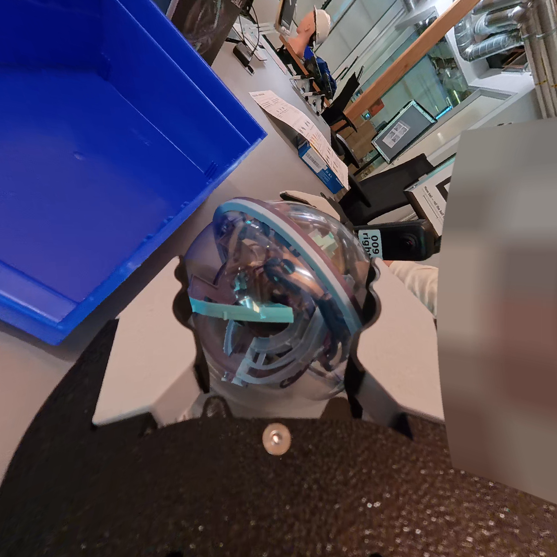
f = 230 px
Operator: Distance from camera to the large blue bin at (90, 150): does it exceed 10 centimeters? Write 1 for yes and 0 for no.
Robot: 1
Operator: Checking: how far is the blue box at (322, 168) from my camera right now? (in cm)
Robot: about 78.2 centimeters
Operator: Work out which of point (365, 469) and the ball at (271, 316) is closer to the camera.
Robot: point (365, 469)
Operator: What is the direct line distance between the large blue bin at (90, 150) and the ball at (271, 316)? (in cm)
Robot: about 25.2 centimeters
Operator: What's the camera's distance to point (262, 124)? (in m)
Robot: about 0.640 meters
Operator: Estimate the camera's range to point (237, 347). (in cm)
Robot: about 13.2 centimeters
